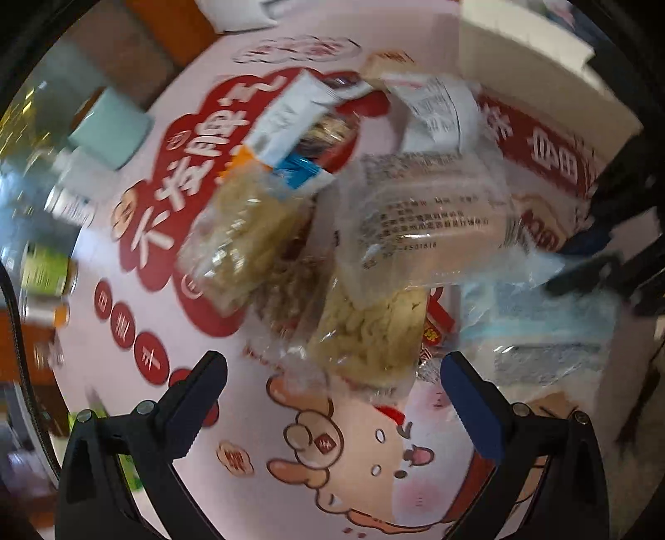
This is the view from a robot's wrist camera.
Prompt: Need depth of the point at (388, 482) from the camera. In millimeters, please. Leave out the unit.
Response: 151

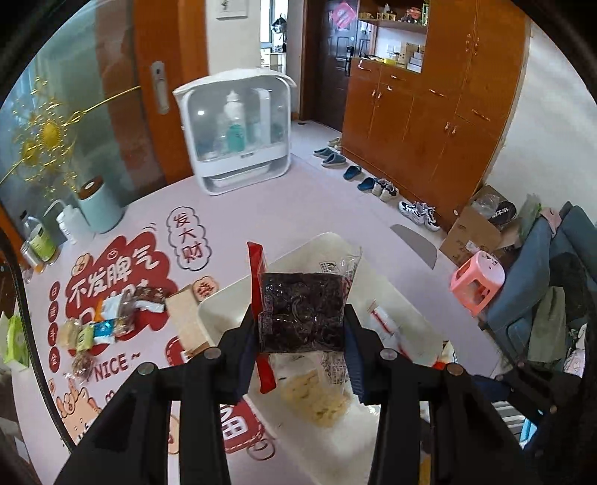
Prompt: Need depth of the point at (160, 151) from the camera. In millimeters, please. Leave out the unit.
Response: 539

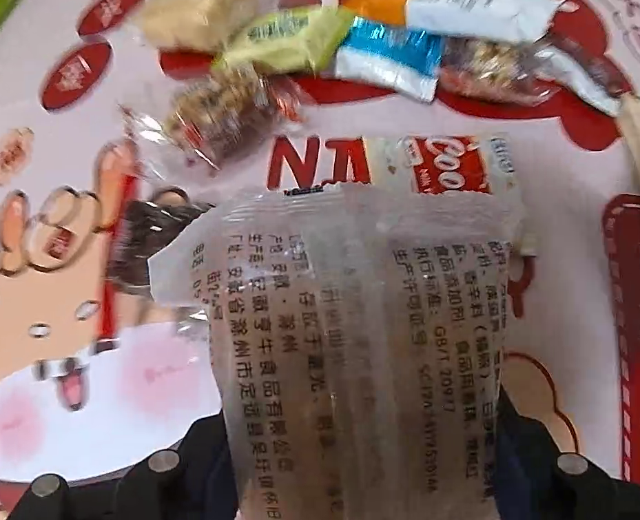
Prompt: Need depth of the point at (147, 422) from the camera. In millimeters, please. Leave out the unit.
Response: 166

